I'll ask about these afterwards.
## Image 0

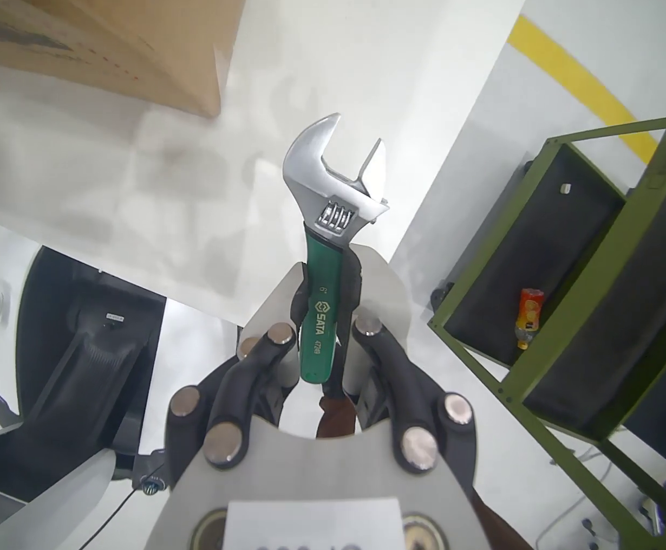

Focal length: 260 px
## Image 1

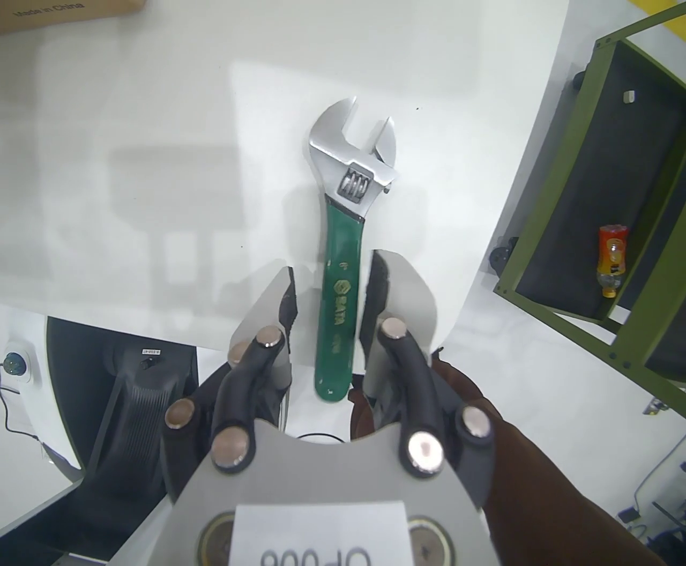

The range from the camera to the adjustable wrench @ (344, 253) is 12.2 centimetres.
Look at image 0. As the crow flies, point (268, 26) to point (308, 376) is 25.0 centimetres.
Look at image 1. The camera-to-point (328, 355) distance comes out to 13.1 centimetres.
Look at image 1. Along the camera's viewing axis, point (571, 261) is 63.7 centimetres out.
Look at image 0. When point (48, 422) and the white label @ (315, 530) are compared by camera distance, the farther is point (48, 422).
